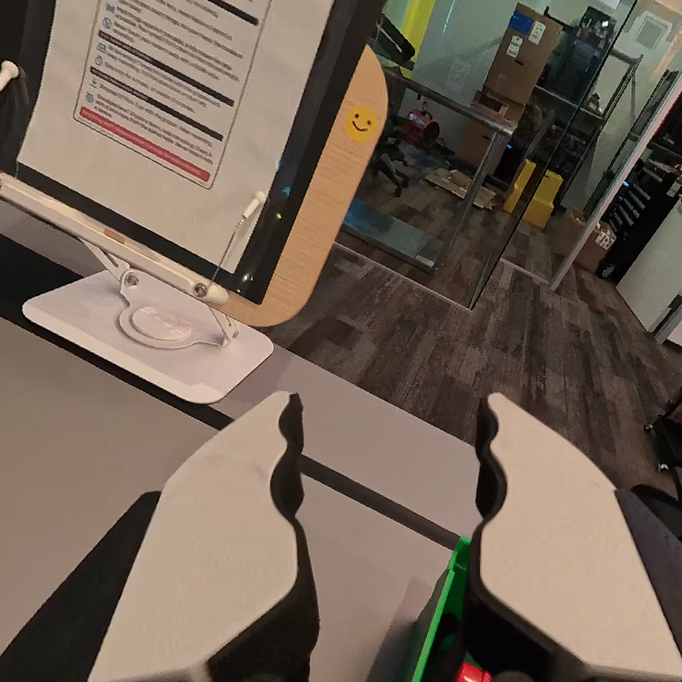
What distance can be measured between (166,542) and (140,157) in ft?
1.40

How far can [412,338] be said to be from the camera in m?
2.35

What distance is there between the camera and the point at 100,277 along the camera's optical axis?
0.64 meters

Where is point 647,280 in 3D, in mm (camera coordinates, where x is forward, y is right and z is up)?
(4057, 2683, 509)

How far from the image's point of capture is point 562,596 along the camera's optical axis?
6.3cm

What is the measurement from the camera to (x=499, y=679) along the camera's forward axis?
5.2cm

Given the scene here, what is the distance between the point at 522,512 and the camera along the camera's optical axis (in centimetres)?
8.0

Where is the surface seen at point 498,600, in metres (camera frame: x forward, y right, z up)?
(0.063, 0.023, -0.038)

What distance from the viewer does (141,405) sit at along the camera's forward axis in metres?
0.49

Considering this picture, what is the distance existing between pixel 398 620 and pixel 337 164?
0.38 meters

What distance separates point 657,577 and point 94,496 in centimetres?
41.9

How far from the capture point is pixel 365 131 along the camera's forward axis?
0.41 m

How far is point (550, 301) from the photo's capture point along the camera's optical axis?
11.643 feet

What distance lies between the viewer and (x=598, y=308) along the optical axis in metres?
3.80

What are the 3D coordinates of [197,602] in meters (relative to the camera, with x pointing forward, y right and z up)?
(0.068, -0.021, -0.039)
